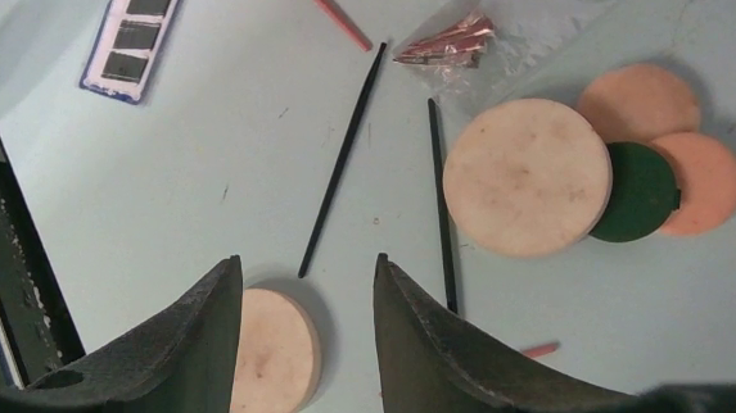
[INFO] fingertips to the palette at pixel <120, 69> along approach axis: 0.300 m.
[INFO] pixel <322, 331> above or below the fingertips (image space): Below.
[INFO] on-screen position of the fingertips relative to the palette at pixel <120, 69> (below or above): Below.
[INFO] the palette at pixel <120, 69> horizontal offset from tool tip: 0.158 m left.
